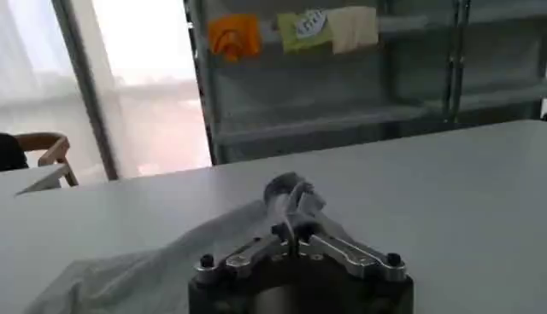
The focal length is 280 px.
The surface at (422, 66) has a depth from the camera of 128 cm.
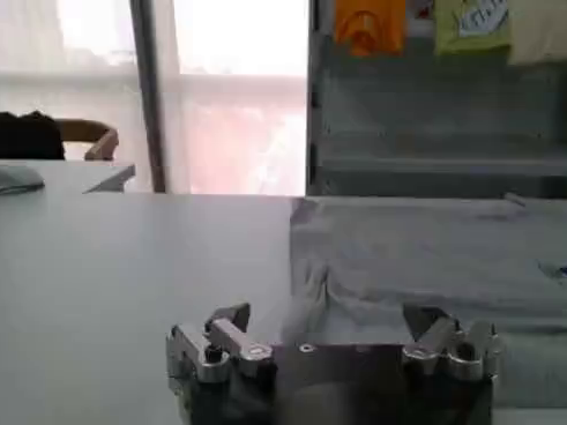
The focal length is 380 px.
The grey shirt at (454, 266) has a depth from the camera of 37 cm.
